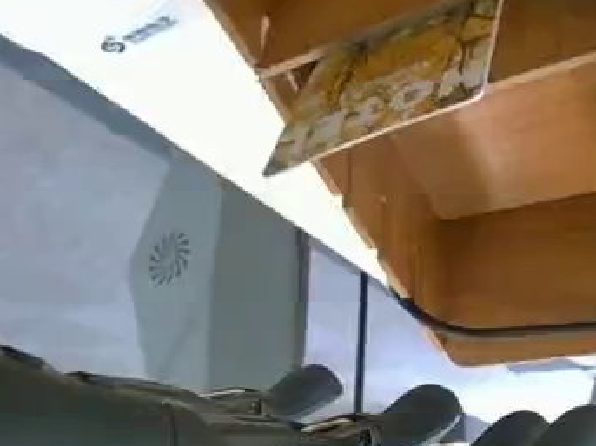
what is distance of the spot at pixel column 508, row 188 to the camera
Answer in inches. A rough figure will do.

Close to 11 inches.

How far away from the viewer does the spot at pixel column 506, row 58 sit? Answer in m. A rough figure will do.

Roughly 0.19 meters.

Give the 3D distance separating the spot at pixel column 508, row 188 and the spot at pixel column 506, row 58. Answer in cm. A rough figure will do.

About 9 centimeters.

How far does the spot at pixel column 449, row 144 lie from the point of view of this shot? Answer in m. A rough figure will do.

0.27 meters or so.

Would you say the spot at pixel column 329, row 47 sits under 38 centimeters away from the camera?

Yes

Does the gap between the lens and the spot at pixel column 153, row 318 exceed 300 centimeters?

No

